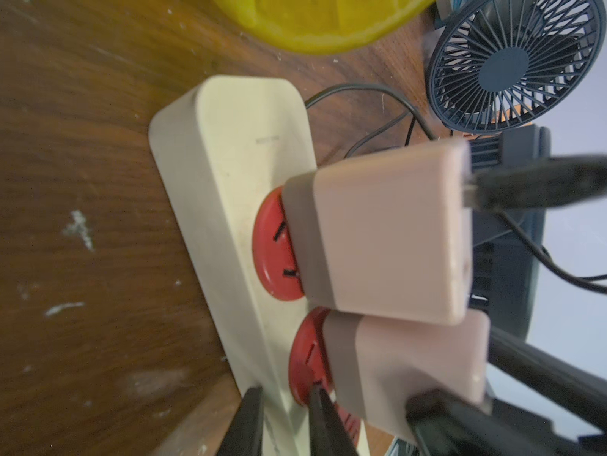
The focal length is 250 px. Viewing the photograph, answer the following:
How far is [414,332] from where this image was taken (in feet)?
0.281

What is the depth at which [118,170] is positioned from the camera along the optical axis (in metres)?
0.071

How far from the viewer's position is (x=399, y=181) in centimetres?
6.7

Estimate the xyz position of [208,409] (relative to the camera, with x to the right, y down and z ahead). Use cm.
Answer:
(-3.8, 6.7, 9.3)

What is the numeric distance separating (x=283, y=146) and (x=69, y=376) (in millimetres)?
90

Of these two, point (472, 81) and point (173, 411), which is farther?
point (472, 81)

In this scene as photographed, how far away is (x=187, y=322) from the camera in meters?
0.087

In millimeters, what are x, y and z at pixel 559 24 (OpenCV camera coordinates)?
(216, -162, 251)

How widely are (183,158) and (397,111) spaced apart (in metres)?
0.220

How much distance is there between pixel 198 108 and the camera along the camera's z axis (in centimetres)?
6.7

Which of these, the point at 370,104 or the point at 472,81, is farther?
the point at 472,81

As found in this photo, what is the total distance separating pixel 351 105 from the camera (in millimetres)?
177

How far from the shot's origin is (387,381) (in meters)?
0.089

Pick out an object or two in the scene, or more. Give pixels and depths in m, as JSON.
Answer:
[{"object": "cream power strip", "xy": [234, 157], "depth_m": 0.075}, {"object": "black USB plug", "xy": [533, 185], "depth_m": 0.061}]

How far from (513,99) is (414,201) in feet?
1.042

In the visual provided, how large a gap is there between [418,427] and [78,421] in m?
0.102

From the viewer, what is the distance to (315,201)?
0.263 feet
